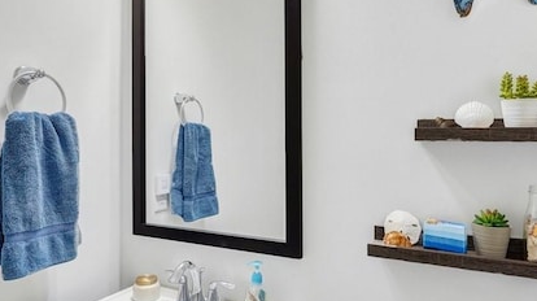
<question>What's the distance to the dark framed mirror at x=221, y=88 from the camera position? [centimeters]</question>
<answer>128.6</answer>
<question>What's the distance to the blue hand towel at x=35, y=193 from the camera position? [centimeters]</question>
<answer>106.9</answer>
